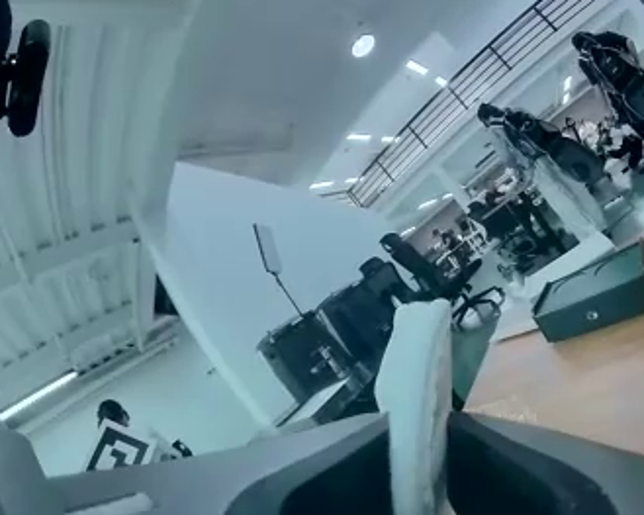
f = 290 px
[request] Is the gap between the camera and pixel [513, 134] smaller than 1 m? Yes or no?
[reply] no
[request] distance from pixel [513, 134] to pixel [560, 249]? Use meters.
[reply] Around 1.19 m, point to point.
[request] In terms of depth, which comes first from the camera: pixel [613, 357] or pixel [529, 149]?
[reply] Pixel [613, 357] is closest.
[request] distance from camera to pixel [560, 249]? Use meters.
[reply] The camera is 2.10 m from pixel [560, 249].
[request] Which one is closer up, pixel [243, 308] or pixel [535, 126]?
[reply] Closer: pixel [535, 126]
[request] Can you tell how far pixel [243, 312] is from the camera? Use meters.
[reply] Maybe 2.61 m.
